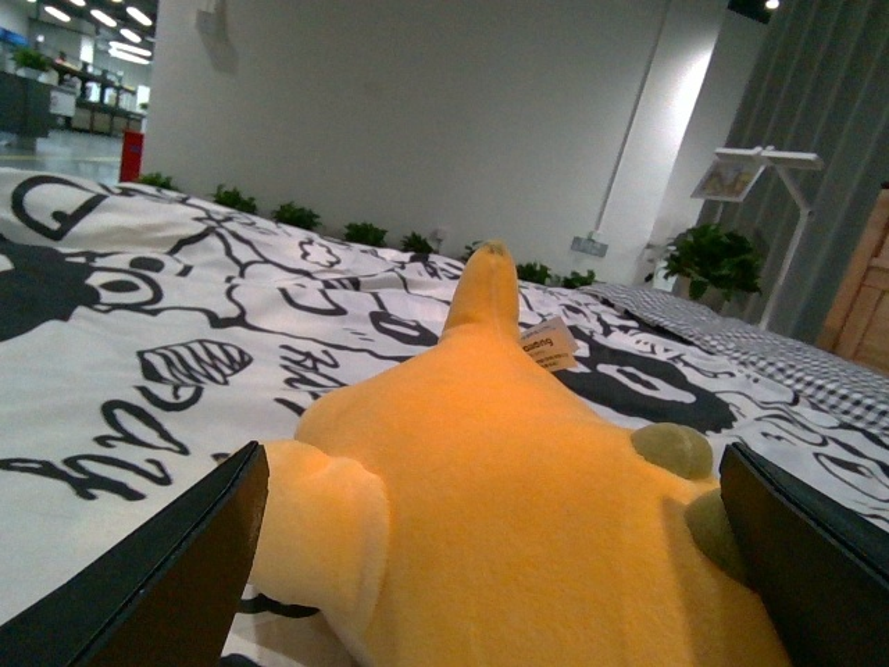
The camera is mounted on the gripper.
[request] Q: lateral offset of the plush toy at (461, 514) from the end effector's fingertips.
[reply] Left by 0.004 meters.
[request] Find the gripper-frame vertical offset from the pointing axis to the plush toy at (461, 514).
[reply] Down by 0.031 meters.
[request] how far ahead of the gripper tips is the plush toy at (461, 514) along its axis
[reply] 0.016 meters.
